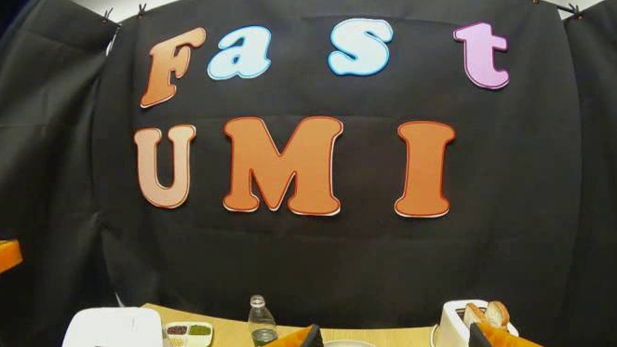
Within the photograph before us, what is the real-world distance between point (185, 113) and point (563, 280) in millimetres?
1464

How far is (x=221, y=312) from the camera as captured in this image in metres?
0.94

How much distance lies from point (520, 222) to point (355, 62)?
764 millimetres

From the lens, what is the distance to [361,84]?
0.83m

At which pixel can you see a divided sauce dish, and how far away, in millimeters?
(190, 334), 728 millimeters

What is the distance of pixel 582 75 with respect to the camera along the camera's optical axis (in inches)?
25.90

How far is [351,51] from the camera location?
83.7 cm

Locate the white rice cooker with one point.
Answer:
(114, 340)

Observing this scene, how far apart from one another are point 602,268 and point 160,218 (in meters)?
1.47

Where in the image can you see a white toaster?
(463,330)

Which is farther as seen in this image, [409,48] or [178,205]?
[178,205]

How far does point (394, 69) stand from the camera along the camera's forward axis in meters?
0.81

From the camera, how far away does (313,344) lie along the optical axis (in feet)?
0.40

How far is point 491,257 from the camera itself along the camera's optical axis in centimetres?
75.2

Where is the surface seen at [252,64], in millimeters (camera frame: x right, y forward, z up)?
(-202, 901, 395)

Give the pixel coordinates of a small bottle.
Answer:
(262, 321)

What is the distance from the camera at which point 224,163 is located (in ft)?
2.99

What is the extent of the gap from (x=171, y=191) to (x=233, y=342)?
0.58 meters

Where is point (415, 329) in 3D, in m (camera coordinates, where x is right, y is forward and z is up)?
(0.277, 0.697, -0.508)

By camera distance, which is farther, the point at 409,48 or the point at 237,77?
the point at 237,77
